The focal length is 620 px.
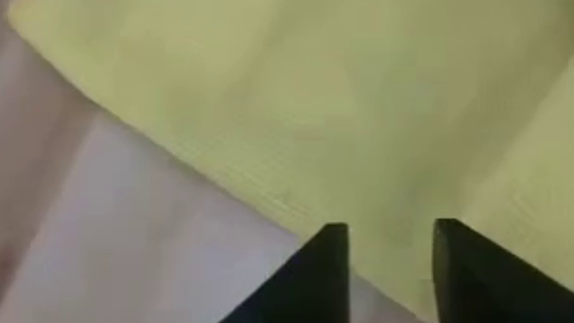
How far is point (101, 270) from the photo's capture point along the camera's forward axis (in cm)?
17.8

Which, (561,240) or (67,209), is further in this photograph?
(67,209)

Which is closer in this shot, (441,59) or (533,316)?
(533,316)

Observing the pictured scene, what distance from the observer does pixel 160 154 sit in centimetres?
18.4

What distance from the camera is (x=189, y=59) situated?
191 millimetres

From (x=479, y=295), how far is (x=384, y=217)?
82 millimetres

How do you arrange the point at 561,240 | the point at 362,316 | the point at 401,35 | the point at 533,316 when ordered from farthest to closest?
1. the point at 401,35
2. the point at 362,316
3. the point at 561,240
4. the point at 533,316

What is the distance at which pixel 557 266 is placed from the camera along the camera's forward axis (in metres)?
0.13

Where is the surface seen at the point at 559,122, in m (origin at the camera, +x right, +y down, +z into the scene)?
(0.062, -0.009, 0.135)

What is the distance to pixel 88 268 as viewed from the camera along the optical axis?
0.18 metres

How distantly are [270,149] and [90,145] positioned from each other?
0.191ft

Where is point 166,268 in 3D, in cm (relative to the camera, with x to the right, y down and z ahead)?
(-3.3, 2.9, 17.3)

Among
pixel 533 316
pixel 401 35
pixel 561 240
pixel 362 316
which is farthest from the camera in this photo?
pixel 401 35

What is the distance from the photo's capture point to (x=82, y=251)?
181 millimetres

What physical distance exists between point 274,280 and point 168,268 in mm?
97

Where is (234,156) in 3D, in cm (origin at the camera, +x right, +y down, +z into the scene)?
(-1.5, -0.1, 17.8)

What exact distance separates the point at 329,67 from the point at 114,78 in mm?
69

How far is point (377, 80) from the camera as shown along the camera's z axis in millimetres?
172

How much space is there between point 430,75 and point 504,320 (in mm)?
109

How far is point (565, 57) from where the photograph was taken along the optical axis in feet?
0.52

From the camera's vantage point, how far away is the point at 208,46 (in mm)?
190

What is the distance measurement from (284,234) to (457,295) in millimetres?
84

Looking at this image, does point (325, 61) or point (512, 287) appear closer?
point (512, 287)
